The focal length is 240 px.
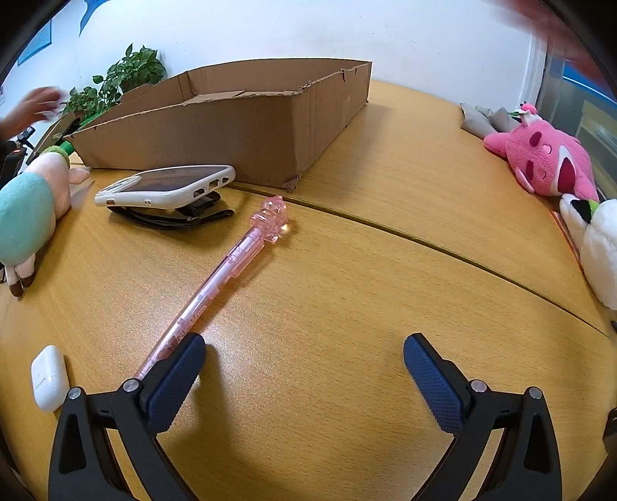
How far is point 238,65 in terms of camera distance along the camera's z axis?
12.61 inches

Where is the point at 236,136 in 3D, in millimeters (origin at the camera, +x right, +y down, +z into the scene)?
(-50, -93, 152)

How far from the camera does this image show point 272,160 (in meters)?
0.164

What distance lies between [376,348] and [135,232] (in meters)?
0.199

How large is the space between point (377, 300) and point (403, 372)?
0.140 ft

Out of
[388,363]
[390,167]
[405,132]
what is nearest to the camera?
[388,363]

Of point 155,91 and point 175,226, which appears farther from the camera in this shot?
point 155,91

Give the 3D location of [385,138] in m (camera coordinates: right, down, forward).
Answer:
(0.100, -0.154, 0.253)

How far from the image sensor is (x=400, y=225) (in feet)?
0.532

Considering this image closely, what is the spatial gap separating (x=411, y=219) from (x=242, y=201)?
0.132 metres

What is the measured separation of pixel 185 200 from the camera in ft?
0.440

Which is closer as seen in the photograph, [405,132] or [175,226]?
[175,226]

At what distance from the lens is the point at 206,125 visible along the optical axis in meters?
0.149

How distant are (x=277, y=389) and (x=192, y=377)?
40 mm

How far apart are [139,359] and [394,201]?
8.30 inches

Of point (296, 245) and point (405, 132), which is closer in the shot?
point (296, 245)

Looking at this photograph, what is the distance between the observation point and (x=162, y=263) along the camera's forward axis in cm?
14.3

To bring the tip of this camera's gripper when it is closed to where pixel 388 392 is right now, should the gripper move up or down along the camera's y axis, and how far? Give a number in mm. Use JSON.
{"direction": "down", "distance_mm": 26}

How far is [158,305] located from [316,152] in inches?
6.86

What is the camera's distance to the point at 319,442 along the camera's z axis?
0.085 m

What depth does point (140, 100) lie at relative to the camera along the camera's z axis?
0.283 m

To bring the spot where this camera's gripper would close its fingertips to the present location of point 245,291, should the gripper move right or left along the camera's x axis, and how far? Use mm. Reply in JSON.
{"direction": "left", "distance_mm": 34}

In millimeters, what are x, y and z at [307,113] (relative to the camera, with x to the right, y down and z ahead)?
(3, -108, 146)

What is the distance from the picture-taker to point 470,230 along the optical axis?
6.34 inches

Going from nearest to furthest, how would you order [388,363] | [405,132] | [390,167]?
[388,363] → [390,167] → [405,132]

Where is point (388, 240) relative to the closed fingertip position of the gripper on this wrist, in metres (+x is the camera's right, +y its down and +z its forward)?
(0.056, -0.052, 0.024)

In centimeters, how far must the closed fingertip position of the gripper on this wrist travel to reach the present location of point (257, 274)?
4.2
